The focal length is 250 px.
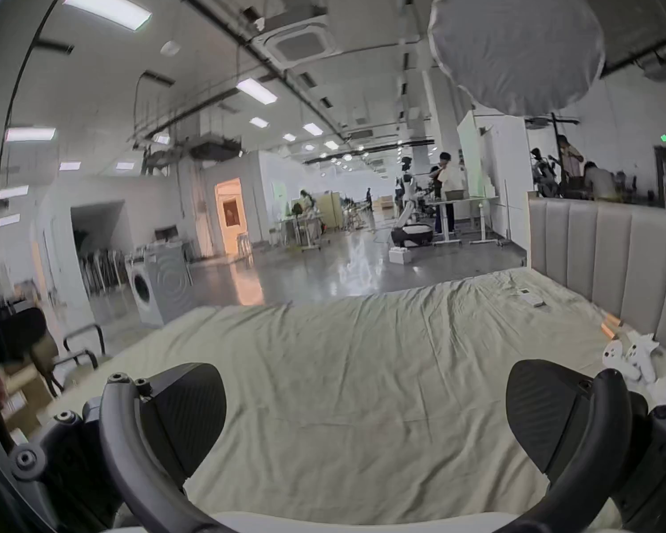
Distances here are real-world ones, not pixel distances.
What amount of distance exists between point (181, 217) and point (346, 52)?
6.929m

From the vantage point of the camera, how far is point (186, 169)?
6820 millimetres

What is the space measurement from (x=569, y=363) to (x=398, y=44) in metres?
7.520

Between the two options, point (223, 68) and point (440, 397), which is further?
point (223, 68)

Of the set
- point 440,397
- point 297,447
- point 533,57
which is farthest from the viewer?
point 533,57

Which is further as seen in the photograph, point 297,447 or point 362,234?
point 362,234

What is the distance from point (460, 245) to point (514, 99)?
10.104ft

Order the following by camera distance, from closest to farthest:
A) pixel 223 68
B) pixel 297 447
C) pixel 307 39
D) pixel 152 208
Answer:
pixel 297 447
pixel 307 39
pixel 223 68
pixel 152 208

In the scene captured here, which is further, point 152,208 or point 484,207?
point 152,208

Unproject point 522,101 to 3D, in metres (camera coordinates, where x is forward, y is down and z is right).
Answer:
(0.799, -0.799, 0.902)

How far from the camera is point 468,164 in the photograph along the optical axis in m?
3.759

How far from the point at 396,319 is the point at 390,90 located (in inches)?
330.02

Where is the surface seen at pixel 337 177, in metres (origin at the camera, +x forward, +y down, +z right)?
(7.625, -2.786, 0.115)

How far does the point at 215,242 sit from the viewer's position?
7.677 metres

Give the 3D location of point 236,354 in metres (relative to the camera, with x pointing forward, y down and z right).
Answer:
(0.863, 0.326, -0.359)

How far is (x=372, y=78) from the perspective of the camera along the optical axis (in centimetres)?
609.8

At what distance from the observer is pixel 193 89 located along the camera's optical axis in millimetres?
5422

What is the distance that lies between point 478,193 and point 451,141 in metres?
2.569

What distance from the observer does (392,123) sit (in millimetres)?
7099

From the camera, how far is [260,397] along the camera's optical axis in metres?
0.621

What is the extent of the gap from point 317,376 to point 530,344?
1.999 ft

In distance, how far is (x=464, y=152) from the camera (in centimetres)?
385.6

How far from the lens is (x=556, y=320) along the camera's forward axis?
22.44 inches
